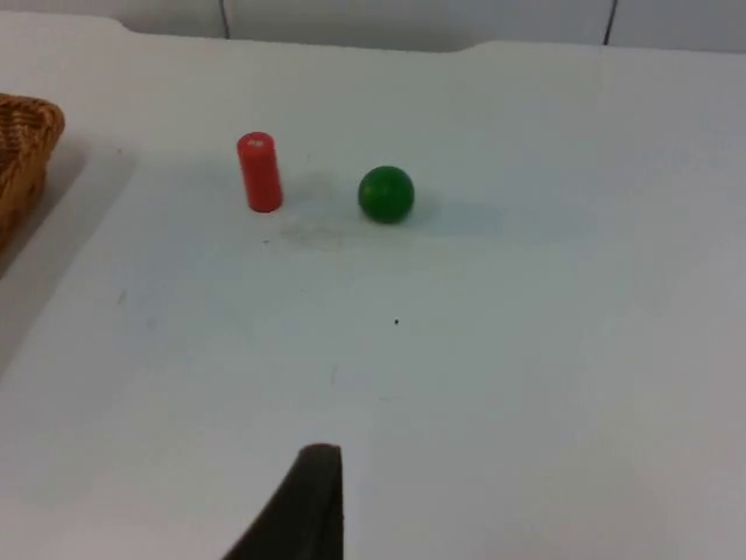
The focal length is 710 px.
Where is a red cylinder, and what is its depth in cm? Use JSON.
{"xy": [258, 156], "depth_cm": 53.6}
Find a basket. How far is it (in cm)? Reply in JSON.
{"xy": [32, 123], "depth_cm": 58.3}
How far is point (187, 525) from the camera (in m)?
0.41
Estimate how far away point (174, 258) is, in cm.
54.9
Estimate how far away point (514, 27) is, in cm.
72.5
